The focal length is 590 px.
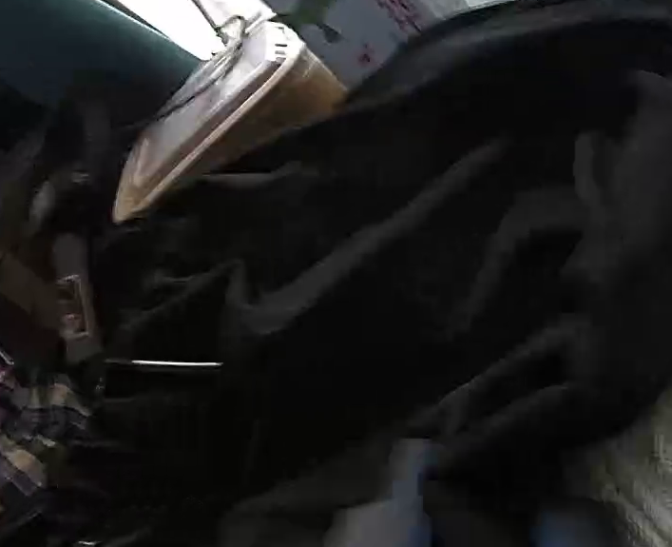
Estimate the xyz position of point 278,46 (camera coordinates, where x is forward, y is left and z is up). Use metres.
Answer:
(0.315, 0.037, 0.127)

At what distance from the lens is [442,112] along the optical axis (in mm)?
167

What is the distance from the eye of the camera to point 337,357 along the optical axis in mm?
151

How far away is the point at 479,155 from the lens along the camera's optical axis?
0.152m

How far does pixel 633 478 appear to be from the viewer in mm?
100

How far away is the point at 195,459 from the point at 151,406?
2.2 cm

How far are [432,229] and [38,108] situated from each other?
488mm

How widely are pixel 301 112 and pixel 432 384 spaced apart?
0.205 metres

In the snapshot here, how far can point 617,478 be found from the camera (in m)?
0.102

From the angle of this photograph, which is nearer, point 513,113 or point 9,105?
point 513,113

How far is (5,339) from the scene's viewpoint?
46.4 cm

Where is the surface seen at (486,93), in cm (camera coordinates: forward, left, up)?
(15.7, -4.0, 5.1)

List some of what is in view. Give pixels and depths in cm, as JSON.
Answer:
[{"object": "pants", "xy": [465, 230], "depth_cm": 14.4}]

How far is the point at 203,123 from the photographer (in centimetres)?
32.3

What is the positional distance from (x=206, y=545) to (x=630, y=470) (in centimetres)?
13.1

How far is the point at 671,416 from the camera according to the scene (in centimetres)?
10.1

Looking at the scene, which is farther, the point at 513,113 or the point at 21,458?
the point at 21,458

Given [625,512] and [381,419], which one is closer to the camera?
[625,512]
